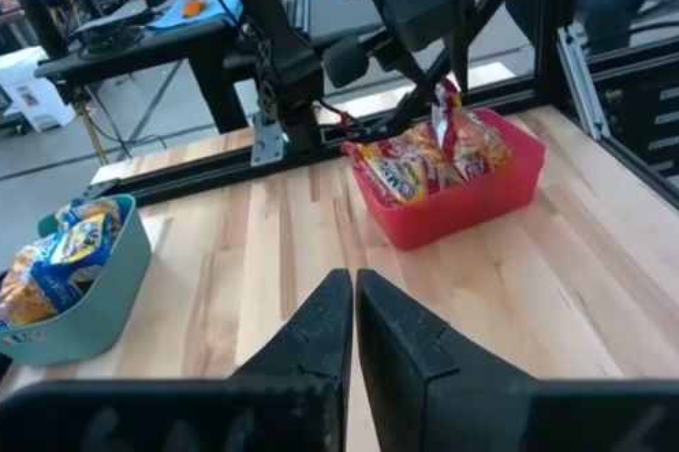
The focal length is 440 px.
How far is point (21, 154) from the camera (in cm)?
346.2
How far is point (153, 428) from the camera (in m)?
0.036
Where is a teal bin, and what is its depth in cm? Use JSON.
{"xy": [73, 336], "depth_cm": 43.5}
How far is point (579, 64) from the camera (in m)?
0.560
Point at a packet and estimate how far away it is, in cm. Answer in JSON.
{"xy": [407, 171], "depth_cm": 45.3}
